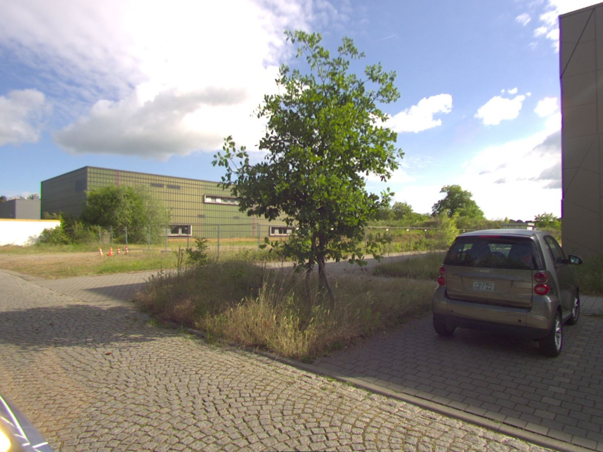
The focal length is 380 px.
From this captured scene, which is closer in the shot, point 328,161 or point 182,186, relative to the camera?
point 328,161

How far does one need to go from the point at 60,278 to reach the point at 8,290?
3.15 metres

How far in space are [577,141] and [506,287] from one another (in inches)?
541

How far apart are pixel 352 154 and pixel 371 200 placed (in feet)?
3.63

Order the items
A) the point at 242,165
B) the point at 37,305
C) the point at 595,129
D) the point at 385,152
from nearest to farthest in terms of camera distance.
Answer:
the point at 242,165 → the point at 385,152 → the point at 37,305 → the point at 595,129

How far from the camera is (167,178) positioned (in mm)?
59765

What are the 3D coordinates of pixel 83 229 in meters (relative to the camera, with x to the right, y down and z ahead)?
(-21.96, 0.34, 38.36)

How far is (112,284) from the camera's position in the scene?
38.2 ft

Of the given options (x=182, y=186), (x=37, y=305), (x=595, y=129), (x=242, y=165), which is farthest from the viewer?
(x=182, y=186)

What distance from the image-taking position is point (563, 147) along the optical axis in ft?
49.5

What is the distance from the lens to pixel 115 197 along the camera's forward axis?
4050cm

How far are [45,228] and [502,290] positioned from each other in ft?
134

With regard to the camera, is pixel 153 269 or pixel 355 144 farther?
pixel 153 269

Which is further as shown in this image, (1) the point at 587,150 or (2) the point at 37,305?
(1) the point at 587,150

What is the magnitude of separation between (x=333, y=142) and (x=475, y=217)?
78.8 m

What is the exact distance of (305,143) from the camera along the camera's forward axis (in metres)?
7.70

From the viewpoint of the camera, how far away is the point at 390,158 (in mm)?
7416

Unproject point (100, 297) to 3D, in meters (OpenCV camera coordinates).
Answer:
(-4.92, 1.70, 9.29)

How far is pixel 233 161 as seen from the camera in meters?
6.61

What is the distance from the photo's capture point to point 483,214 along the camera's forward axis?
252 feet

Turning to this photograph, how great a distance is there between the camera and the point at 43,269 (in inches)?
664

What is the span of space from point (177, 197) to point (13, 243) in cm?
2839

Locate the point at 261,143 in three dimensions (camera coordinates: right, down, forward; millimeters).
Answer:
(-812, -1644, 7739)
